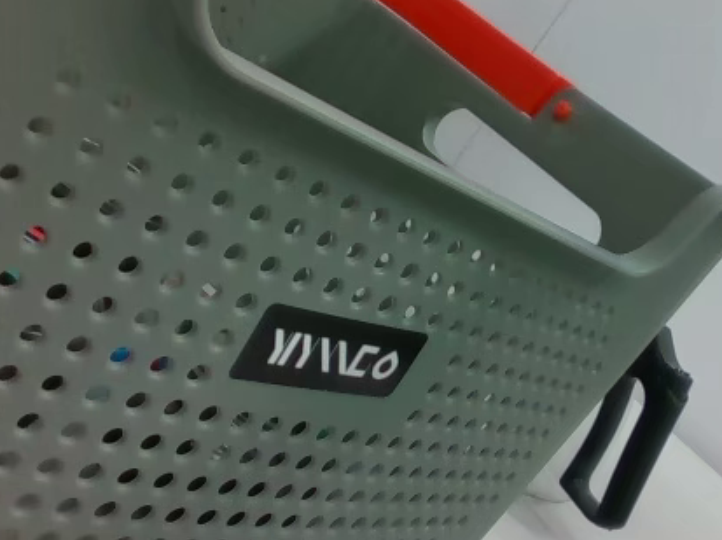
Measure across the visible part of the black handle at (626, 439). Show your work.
Actual size ≈ 9.6 cm
Opposite edges: (585, 515), (674, 352)
Apparent size = √((674 - 585)² + (515 - 352)²) = 186 px
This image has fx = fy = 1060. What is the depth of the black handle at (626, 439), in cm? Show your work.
Depth = focal length · actual size / apparent size = 1060 · 9.6 / 186 = 54.7 cm
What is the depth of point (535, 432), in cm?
36.3
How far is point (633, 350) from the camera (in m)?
0.37
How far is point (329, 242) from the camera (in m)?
0.24
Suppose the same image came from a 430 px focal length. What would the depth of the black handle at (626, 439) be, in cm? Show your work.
Depth = focal length · actual size / apparent size = 430 · 9.6 / 186 = 22.2 cm
